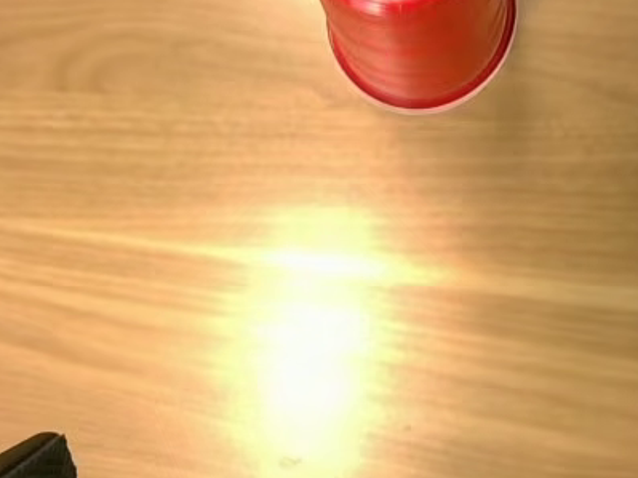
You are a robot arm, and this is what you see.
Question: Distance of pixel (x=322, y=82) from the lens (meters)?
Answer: It's about 0.328 m away.

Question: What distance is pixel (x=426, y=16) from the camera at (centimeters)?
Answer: It's 21.9 cm away.

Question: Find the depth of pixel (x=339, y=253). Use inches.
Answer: It's 13.0 in away.

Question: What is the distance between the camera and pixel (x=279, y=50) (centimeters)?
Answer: 33.3 cm or so.

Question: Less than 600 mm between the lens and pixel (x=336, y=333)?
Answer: Yes

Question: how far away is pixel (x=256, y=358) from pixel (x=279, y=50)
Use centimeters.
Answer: approx 16.6 cm

